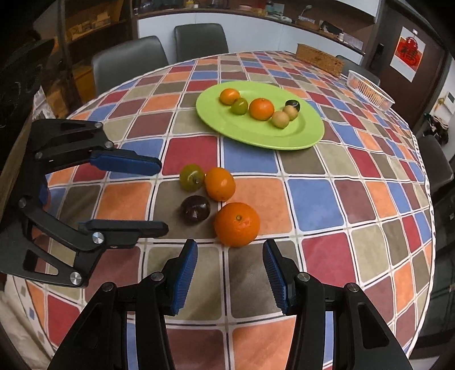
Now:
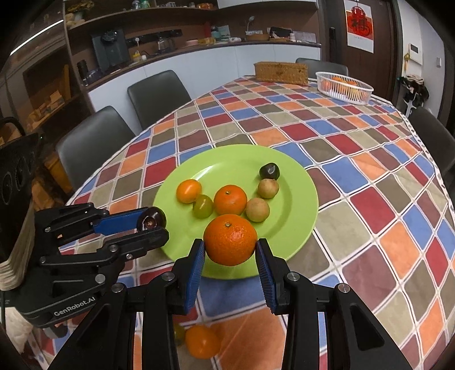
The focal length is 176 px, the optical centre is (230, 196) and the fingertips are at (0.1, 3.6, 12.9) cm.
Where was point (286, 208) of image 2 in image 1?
[299, 128]
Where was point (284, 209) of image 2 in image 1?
[298, 129]
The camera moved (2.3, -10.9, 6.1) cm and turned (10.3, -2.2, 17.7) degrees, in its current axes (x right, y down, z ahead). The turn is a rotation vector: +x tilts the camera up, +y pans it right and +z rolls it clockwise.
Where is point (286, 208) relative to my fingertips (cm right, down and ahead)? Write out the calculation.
Same point in image 1: (299, 128)
Lens distortion: too large to triangulate
Depth: about 21.0 cm
Right of the camera: about 7.0 cm
Down from the camera: about 1.5 cm
Offset = (right, down, depth) - fingertips = (7.0, 1.5, 21.0) - (0.1, 3.6, 12.9) = (6.9, -2.1, 8.1) cm
If I closed now, would that point be between the fingertips? no
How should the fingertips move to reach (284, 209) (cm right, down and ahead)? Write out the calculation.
Same point in image 1: (298, 129)
Lens distortion: too large to triangulate
Depth: about 21.0 cm
Right of the camera: about 6.7 cm
Down from the camera: about 1.7 cm
Offset = (right, down, depth) - fingertips = (6.7, 1.7, 21.0) - (0.1, 3.6, 12.9) = (6.6, -1.9, 8.1) cm
If I closed now, would that point be between the fingertips? no
